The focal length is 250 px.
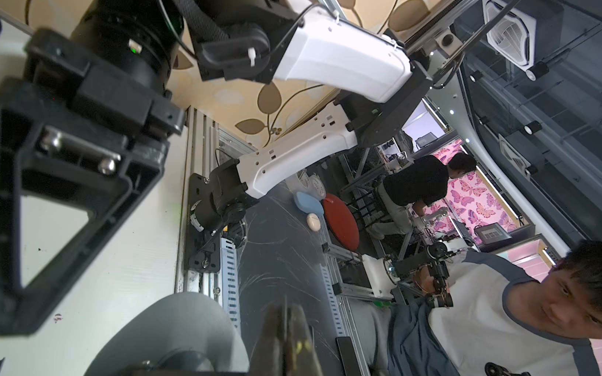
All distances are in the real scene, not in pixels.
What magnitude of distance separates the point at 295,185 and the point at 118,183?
73.6 cm

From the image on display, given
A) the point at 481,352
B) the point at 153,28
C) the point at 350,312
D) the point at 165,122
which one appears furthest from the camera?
the point at 481,352

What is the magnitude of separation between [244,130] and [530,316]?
0.99m

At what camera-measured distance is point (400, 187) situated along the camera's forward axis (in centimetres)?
260.9

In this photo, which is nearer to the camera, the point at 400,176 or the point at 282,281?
the point at 282,281

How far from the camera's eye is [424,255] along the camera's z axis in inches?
35.23

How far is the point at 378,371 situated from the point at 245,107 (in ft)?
3.03

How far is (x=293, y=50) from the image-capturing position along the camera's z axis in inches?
8.23

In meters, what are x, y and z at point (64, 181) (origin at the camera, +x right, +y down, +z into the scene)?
(-0.112, -0.003, 0.109)

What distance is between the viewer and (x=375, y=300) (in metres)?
0.96

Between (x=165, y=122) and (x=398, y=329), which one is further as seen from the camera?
(x=398, y=329)

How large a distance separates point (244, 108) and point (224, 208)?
365mm

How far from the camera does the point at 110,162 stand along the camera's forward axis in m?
0.11

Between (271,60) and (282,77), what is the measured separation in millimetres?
21

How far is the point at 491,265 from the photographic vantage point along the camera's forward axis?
90.8cm

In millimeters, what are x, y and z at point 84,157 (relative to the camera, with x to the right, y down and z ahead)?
(-102, -13, 109)

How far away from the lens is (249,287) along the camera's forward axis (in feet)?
1.67

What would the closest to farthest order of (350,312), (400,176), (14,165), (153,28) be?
(14,165) → (153,28) → (350,312) → (400,176)

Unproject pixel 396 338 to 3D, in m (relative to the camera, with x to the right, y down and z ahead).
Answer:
(0.337, 0.504, 0.928)

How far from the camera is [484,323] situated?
84.3 centimetres

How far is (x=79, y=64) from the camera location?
3.97 inches

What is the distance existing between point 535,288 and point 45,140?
43.22 inches
